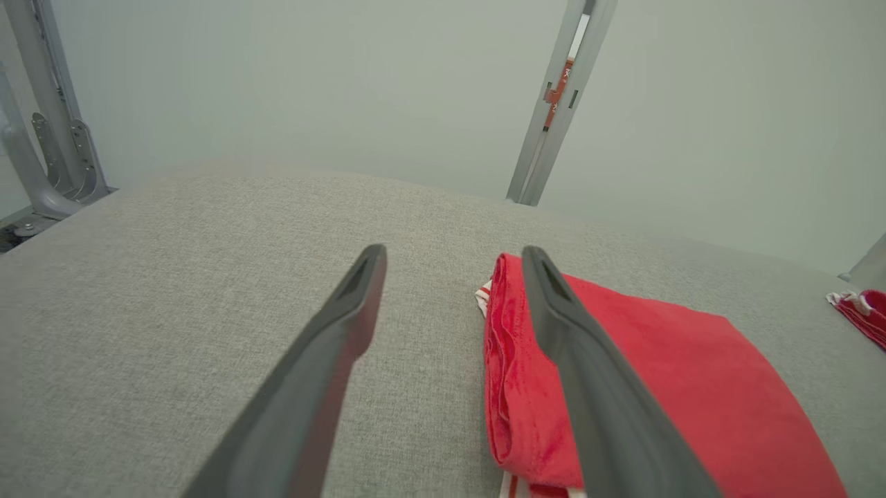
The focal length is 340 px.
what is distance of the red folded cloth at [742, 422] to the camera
7.3 in or so.
